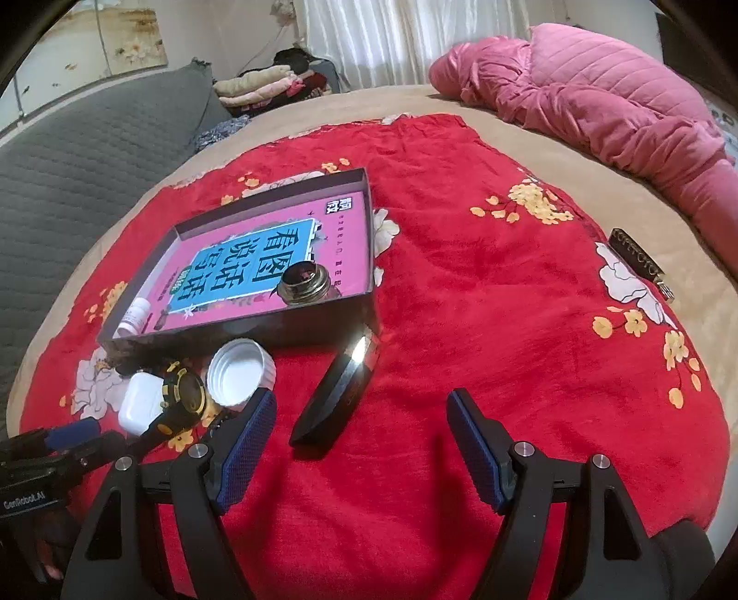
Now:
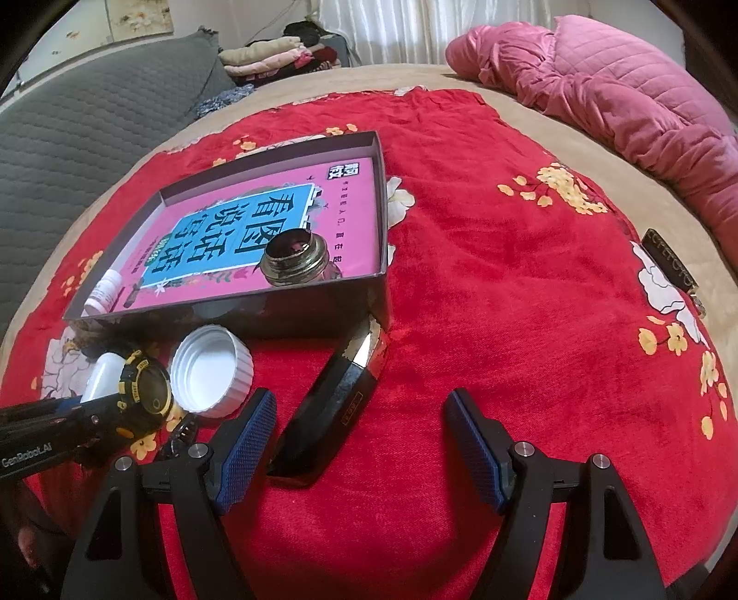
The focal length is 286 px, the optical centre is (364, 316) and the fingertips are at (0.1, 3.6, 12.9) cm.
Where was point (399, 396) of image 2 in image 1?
[388, 382]
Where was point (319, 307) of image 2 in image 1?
[324, 319]
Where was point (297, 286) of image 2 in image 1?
[307, 305]
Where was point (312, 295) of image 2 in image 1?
[318, 311]
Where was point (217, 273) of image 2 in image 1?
[239, 298]
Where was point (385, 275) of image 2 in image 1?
[374, 292]
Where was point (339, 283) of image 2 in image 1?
[338, 301]
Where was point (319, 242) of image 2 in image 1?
[322, 271]
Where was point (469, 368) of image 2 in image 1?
[441, 358]
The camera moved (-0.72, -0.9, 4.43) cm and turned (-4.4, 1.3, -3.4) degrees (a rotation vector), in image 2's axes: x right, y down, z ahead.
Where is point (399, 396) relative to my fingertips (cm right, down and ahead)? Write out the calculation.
In image 1: (388, 382)
Lens distortion: small
Without the rotation = (388, 382) rotated by (4.4, -1.3, 3.4) degrees = (378, 360)
Parallax in y = 360 - 396 = -36 px
Pixels from centre = 360 - 316 = 44 px
Depth = (focal length * move down - pixels from centre * move ahead) / parallax = (286 * (-0.9) - 44 * 4.43) / (-36) = (-257.4 - 194.92) / (-36) = -452.32 / (-36) = 12.6 cm
Right of the camera ~ 1.6 cm
Down from the camera ~ 3.7 cm
Offset = (right, down, depth) - fingertips = (1.6, 3.7, 12.6) - (0.1, 3.6, 12.9) = (1.5, 0.1, -0.3) cm
Between the fingers? yes
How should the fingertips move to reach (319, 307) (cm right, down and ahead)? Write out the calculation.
In image 1: (324, 319)
Lens distortion: small
Without the rotation = (324, 319) rotated by (4.4, -1.3, 3.4) degrees = (318, 294)
Parallax in y = 294 - 307 = -13 px
Pixels from centre = 294 - 316 = -22 px
Depth = (focal length * move down - pixels from centre * move ahead) / parallax = (286 * (-0.9) - (-22) * 4.43) / (-13) = (-257.4 - (-97.46)) / (-13) = -159.94 / (-13) = 12.3 cm
Right of the camera = (x - centre x) * depth / focal length = (319 - 364) * 12.3 / 286 = -1.9 cm
Down from the camera = (y - centre y) * depth / focal length = (307 - 316) * 12.3 / 286 = -0.4 cm
Offset = (right, down, depth) - fingertips = (-1.9, -0.4, 12.3) - (0.1, 3.6, 12.9) = (-2.0, -4.0, -0.6) cm
Between the fingers? no
